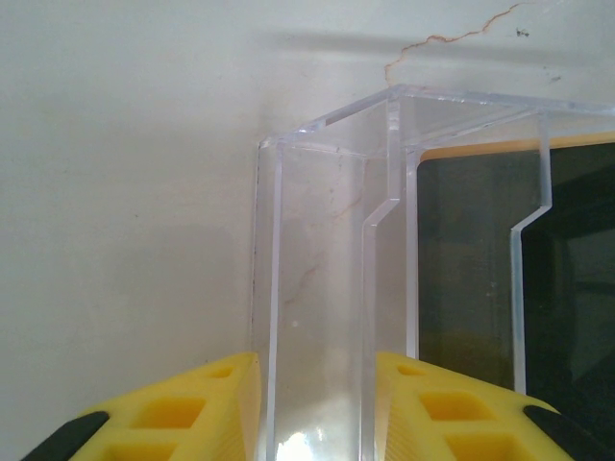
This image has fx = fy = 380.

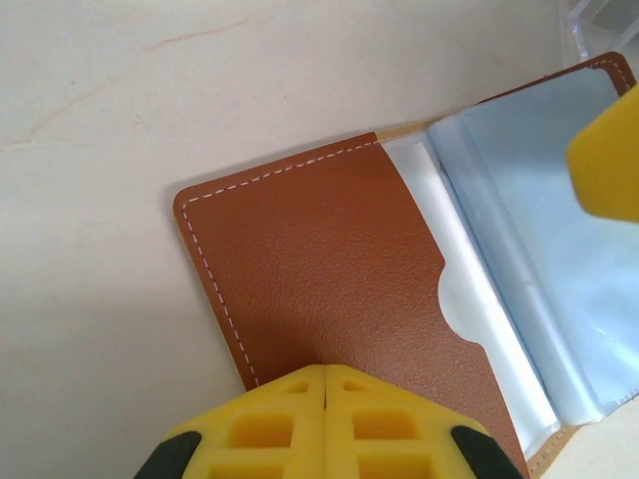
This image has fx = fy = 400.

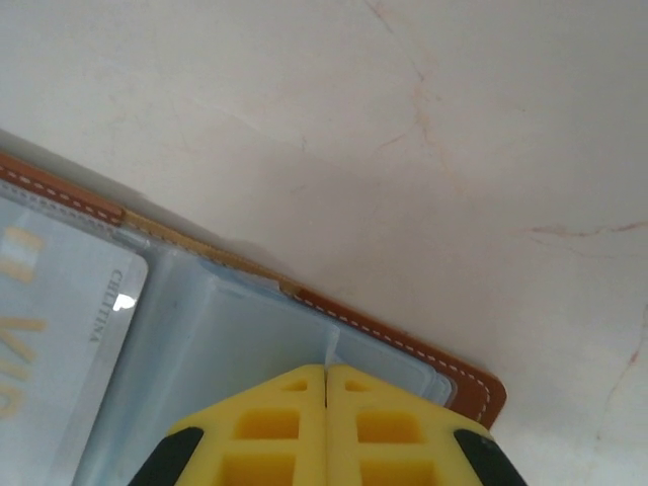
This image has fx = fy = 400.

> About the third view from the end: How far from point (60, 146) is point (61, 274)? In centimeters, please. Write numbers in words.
three centimetres
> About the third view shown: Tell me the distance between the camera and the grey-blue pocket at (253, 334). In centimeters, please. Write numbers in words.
nine centimetres
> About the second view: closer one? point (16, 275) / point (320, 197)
point (16, 275)
